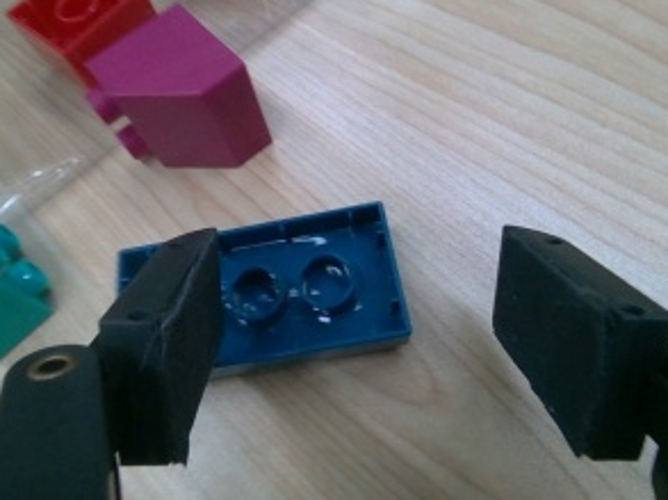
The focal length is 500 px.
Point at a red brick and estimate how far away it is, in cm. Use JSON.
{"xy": [78, 10], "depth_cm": 15.3}
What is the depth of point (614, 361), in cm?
6.4
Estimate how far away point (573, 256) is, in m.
0.079
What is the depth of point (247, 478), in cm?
10.6
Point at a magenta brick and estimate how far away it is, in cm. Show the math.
Location: (181, 90)
Edges: (133, 31), (243, 162)
Size in pixels = √((243 − 133)² + (162 − 31)²) = 171 px
Actual size ≈ 4.3 cm
Depth = focal length × actual size ÷ size in pixels = 500 × 4.3 ÷ 171 = 12.6 cm
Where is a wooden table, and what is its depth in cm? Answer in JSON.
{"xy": [609, 101], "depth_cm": 13.4}
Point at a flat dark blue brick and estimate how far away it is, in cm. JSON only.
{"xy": [313, 288], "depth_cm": 11.8}
